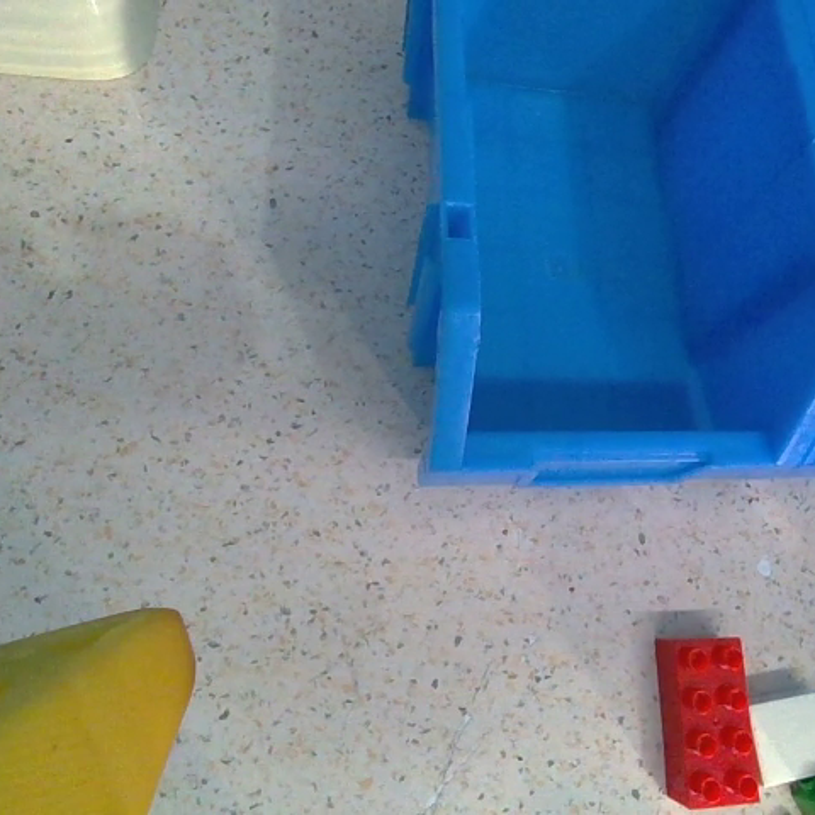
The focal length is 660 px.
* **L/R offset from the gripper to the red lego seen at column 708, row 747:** 7.7 centimetres right
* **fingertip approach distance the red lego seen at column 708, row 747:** 10.6 centimetres
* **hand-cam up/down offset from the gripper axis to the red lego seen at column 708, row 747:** 16.8 centimetres down
